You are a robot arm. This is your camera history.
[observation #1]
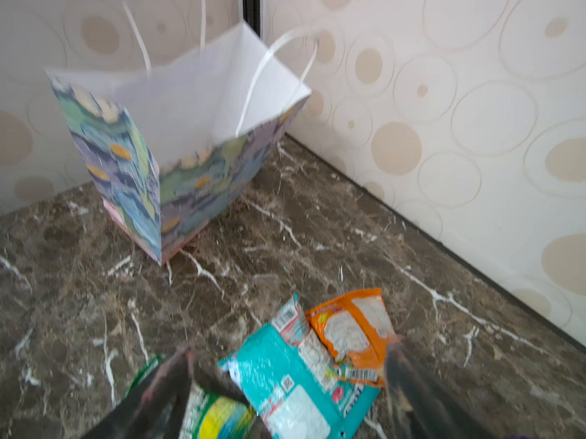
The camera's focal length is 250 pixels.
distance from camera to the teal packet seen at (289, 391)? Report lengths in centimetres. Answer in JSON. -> {"answer_cm": 28.6}
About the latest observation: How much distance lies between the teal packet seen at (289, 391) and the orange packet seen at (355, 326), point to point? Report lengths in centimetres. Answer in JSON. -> {"answer_cm": 10.6}
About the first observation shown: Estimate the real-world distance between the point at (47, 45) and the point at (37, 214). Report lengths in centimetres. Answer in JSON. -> {"answer_cm": 26.9}
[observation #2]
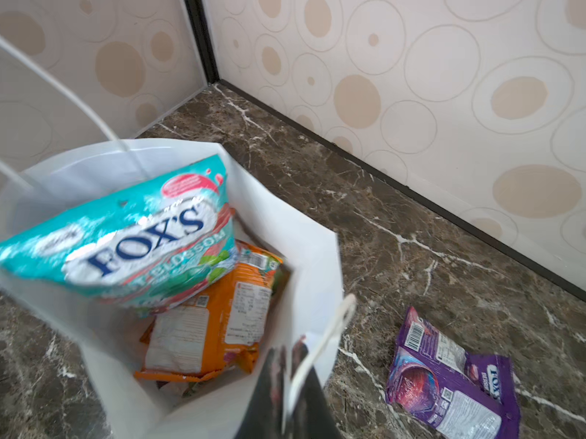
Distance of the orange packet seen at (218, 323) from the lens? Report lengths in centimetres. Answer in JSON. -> {"answer_cm": 18.6}
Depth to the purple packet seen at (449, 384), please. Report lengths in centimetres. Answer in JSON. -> {"answer_cm": 32.7}
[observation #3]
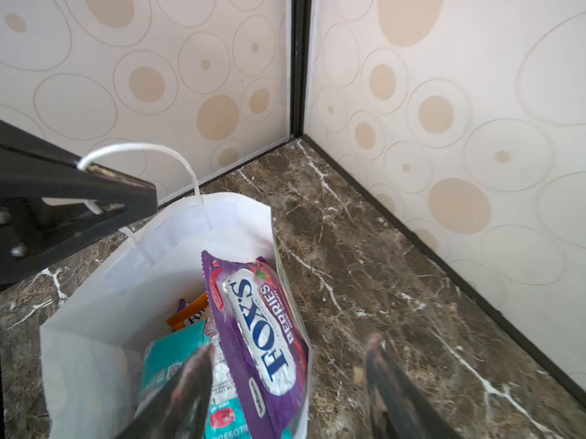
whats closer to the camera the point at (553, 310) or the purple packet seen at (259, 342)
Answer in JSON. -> {"answer": "purple packet seen at (259, 342)"}
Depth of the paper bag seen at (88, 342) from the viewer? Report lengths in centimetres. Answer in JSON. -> {"answer_cm": 19.9}
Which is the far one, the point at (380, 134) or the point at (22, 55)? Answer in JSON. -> {"answer": "point at (380, 134)"}
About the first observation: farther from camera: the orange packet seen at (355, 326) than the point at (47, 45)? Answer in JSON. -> {"answer": false}
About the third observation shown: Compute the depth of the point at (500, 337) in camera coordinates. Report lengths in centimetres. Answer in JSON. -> {"answer_cm": 42.8}
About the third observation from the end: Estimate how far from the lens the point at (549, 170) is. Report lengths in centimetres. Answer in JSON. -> {"answer_cm": 36.0}
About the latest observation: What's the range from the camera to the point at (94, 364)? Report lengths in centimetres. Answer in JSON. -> {"answer_cm": 19.9}
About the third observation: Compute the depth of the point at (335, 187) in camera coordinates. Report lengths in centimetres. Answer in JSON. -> {"answer_cm": 59.0}
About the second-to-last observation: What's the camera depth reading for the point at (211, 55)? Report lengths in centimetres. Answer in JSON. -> {"answer_cm": 65.7}
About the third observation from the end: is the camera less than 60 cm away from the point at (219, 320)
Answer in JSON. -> {"answer": true}
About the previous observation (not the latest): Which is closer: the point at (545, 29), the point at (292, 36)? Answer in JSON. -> {"answer": "point at (545, 29)"}
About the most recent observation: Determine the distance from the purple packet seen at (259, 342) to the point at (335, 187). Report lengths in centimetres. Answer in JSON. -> {"answer_cm": 44.9}
